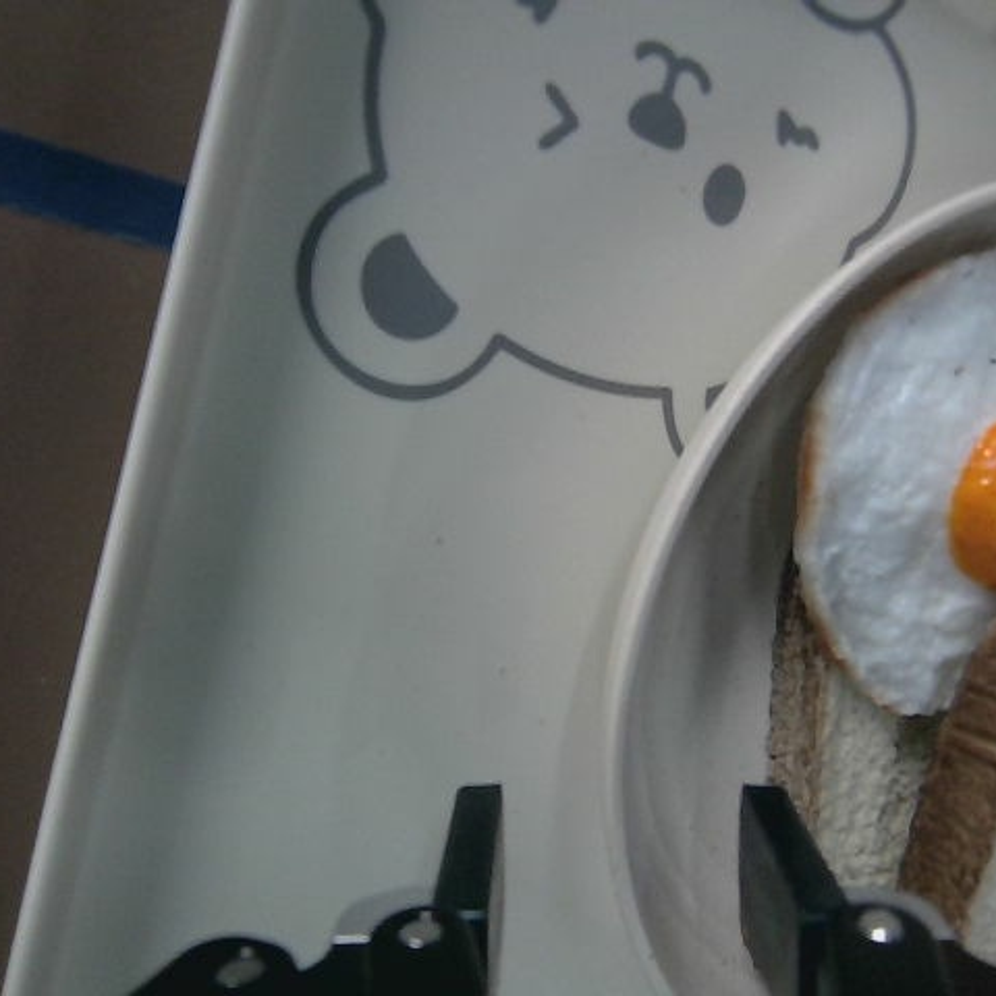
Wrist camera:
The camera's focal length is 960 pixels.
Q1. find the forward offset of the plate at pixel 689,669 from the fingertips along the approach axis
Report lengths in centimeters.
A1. 3.9 centimeters.

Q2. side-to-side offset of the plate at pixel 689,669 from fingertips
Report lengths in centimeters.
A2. Right: 1.7 centimeters.

